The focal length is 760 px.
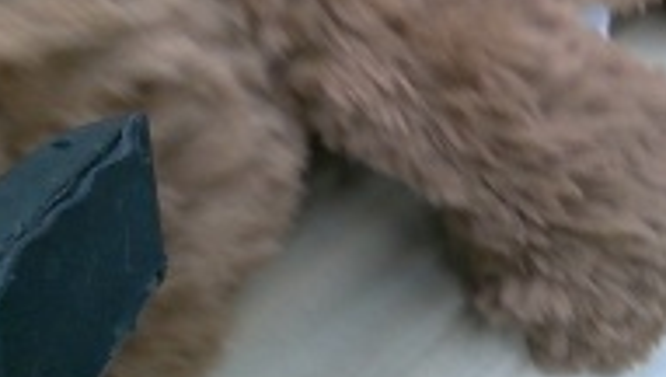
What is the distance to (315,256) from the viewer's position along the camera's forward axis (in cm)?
19.0

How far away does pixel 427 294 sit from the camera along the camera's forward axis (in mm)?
183

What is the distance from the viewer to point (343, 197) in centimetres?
19.8

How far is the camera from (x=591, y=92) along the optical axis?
0.136 metres

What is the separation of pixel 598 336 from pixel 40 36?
0.396 feet

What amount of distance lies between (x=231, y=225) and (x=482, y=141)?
0.165ft

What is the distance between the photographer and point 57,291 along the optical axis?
0.251 ft

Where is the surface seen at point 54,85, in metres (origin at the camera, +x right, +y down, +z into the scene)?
(-0.042, -0.016, 0.119)

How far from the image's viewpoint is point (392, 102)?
0.140m

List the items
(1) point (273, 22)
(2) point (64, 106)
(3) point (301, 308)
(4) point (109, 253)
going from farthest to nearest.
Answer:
(3) point (301, 308)
(1) point (273, 22)
(2) point (64, 106)
(4) point (109, 253)

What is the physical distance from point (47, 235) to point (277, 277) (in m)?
0.115

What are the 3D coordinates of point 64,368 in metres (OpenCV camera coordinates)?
(-0.026, 0.017, 0.078)

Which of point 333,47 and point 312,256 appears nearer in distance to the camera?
point 333,47

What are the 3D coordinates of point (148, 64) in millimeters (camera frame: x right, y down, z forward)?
(-30, -20, 126)

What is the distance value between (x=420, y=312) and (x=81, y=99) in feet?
0.315

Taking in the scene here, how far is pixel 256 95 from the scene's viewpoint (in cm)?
14.3

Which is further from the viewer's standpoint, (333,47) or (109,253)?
(333,47)

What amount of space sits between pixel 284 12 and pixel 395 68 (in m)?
0.023

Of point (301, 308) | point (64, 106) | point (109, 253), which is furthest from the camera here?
point (301, 308)

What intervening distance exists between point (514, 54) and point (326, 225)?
76mm

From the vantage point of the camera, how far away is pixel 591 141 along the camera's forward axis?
13.7 cm

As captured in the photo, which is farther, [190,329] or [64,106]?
[190,329]

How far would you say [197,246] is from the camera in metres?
0.145
